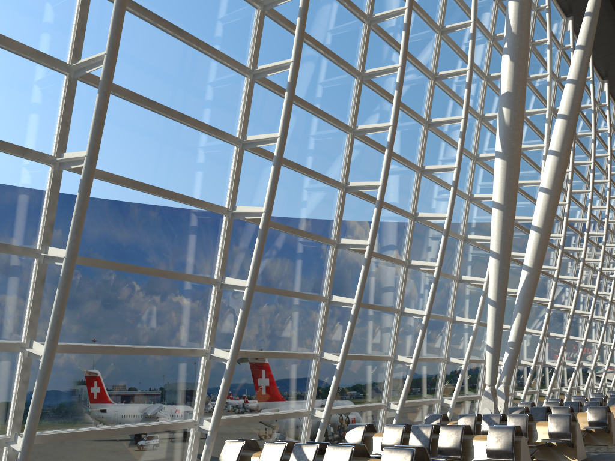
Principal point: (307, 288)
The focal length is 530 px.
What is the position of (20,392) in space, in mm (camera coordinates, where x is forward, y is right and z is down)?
(6230, -3374, 1228)

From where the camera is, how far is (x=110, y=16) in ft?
21.9

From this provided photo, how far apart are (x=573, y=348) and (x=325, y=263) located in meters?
17.9

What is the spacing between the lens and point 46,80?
6188 mm

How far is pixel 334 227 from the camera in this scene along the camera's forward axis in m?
10.4

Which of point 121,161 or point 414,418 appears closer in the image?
point 121,161

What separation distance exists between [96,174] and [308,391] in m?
5.64

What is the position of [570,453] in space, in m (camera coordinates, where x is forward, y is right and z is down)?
(10.00, 4.97, 3.13)

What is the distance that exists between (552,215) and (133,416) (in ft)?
39.1

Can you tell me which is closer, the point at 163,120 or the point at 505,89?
the point at 163,120

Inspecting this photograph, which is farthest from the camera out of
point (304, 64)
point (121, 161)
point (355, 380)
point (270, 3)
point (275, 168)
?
point (355, 380)

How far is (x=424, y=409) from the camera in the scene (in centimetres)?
1383

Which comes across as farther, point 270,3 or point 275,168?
point 270,3

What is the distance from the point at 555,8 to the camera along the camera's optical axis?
59.1ft

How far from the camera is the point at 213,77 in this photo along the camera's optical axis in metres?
7.92

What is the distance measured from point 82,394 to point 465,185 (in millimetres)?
11144

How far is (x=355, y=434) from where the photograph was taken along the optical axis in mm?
9700

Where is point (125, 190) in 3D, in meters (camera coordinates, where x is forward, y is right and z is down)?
(7.04, -2.43, -1.30)

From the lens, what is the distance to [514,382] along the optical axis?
1832 cm

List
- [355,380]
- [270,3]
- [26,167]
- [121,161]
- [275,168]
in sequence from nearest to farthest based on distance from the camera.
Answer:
[26,167]
[121,161]
[275,168]
[270,3]
[355,380]

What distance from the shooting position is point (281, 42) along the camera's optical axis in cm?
887

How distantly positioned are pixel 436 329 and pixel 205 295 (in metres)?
7.65

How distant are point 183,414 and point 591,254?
2237 centimetres
